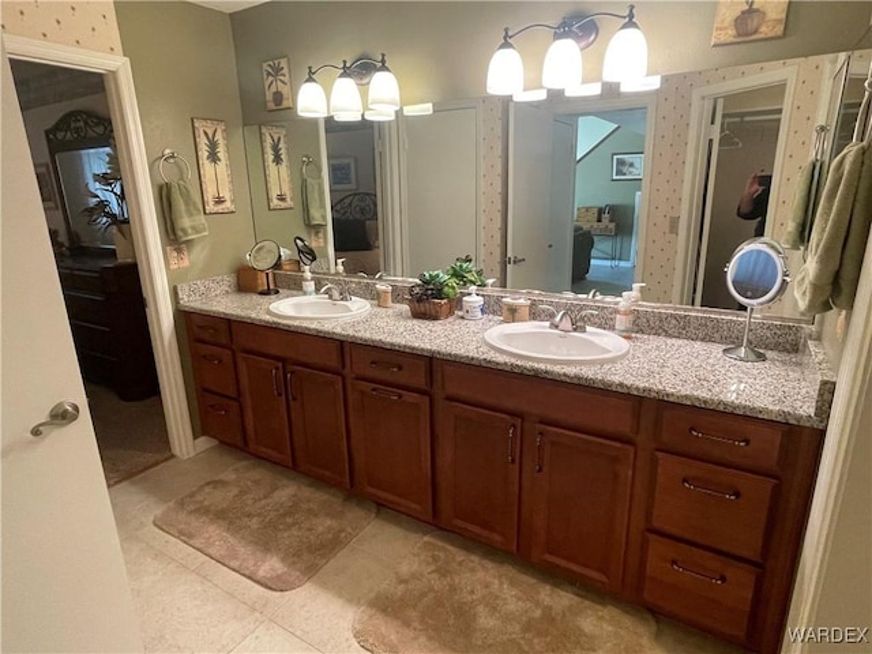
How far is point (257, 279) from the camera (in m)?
2.85
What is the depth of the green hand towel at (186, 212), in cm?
252.6
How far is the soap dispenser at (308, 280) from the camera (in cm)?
271.8
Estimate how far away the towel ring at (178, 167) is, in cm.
251.2
